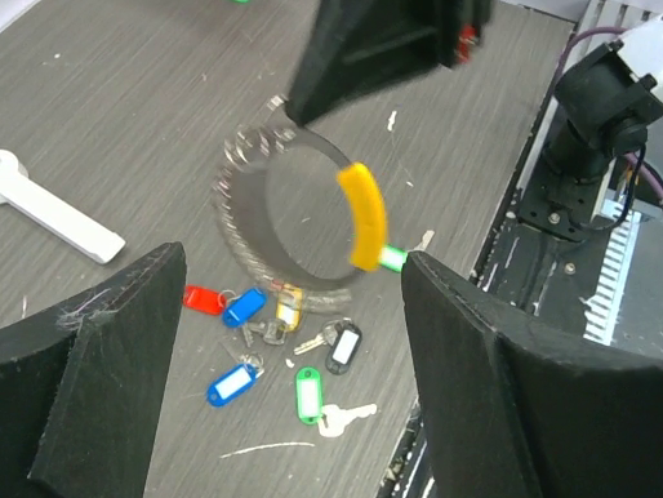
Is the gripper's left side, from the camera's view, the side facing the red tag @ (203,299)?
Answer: yes
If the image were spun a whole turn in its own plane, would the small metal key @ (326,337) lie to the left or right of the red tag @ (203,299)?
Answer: right
